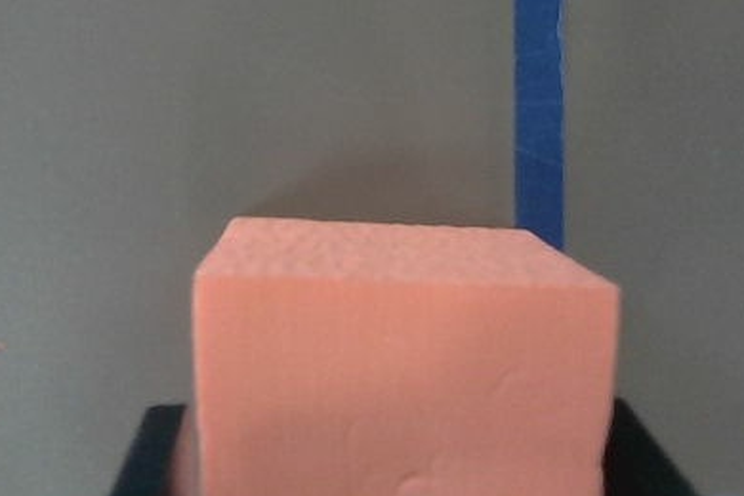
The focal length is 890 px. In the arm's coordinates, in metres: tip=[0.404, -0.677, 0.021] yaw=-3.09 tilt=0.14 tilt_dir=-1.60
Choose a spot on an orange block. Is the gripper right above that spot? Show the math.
Orange block: at (403, 395)
Spot straight below the gripper: (382, 442)
Offset right in the image ≈ 0.001 m
Offset up in the image ≈ 0.020 m
Image right, in the arm's axes = (cos(yaw), sin(yaw)) = (cos(-3.09), sin(-3.09)) = (-0.999, -0.052)
Image up, in the arm's axes = (-sin(yaw), cos(yaw)) = (0.052, -0.999)
Move = offset right · image right + offset up · image up = 0.001 · (-0.999, -0.052) + 0.020 · (0.052, -0.999) = (0.000, -0.020) m
New position = tip + move = (0.404, -0.677) + (0.000, -0.020) = (0.404, -0.697) m
Distance to move = √(0.000² + (-0.020)²) = 0.02000 m
Lined up (within 0.02 m)? 0.02000 ≥ 0.02, so no
